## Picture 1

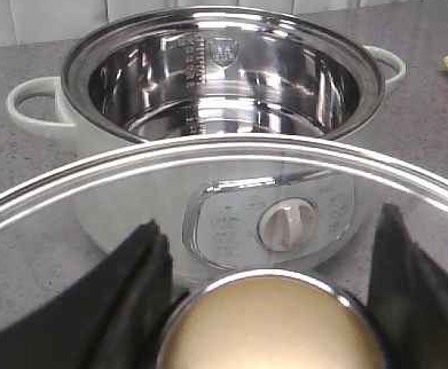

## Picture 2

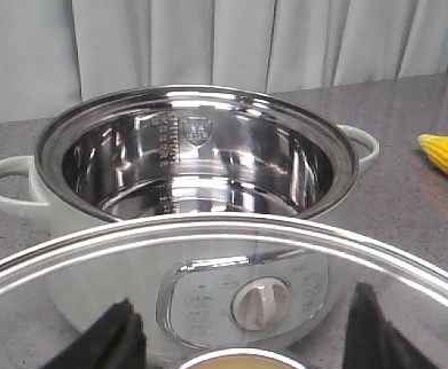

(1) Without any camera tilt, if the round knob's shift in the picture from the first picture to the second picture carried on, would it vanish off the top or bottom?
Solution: Bottom
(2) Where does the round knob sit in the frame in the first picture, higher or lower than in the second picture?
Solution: Higher
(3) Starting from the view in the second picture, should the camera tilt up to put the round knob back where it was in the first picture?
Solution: No
